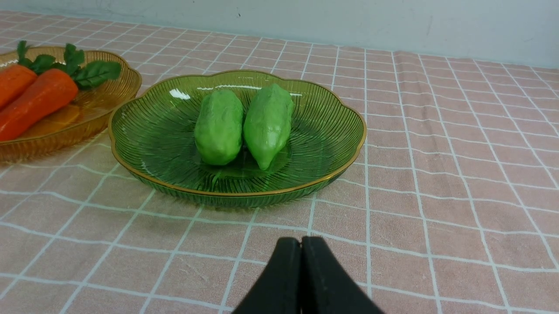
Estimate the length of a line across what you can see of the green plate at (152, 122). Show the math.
Actual size ≈ 23.4 cm
Opposite edges: (111, 138), (364, 138)
Size in pixels = 364 - 111 = 253 px
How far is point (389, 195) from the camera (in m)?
0.376
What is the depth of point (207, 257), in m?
0.300
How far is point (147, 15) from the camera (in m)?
0.765
